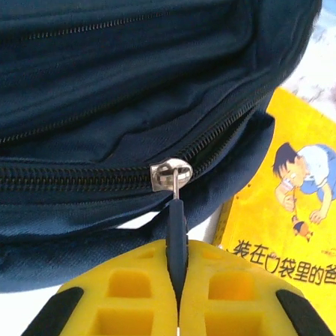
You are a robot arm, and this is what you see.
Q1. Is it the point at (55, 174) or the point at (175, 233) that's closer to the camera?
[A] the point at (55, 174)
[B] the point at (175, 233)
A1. [B]

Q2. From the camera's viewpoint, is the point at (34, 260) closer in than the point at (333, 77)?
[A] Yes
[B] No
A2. [A]

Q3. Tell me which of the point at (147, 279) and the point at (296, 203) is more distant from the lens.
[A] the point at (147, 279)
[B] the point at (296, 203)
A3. [B]

